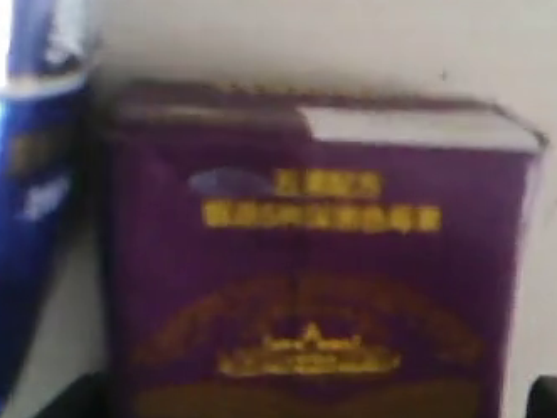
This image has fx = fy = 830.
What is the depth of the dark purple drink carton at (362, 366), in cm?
9.3
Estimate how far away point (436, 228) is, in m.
0.087
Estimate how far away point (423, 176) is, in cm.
8.5
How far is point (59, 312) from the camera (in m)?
0.123
